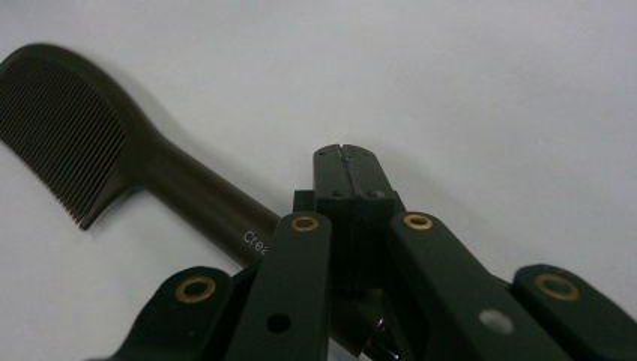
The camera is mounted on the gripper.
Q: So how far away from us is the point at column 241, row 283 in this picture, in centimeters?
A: I'd say 6.2 centimeters.
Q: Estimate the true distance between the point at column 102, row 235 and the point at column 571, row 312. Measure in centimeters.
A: I get 14.1 centimeters.
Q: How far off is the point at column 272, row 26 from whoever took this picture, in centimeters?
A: Looks like 14.3 centimeters.
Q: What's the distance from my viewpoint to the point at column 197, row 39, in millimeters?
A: Somewhere near 148 millimeters.
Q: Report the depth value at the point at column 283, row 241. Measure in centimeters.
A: Maybe 6.7 centimeters.
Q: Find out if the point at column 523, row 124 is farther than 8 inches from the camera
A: no
